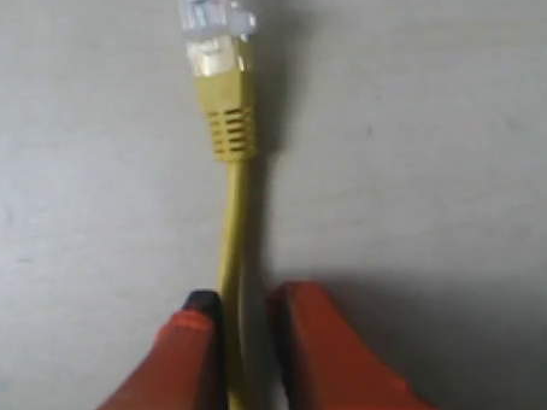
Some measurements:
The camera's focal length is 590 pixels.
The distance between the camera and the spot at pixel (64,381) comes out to 14 cm.
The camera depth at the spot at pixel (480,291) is 12 cm.
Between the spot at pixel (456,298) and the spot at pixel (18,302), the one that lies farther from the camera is the spot at pixel (18,302).
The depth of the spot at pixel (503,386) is 12 cm.
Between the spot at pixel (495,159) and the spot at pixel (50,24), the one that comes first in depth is the spot at pixel (495,159).
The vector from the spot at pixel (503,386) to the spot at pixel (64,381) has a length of 10 cm.
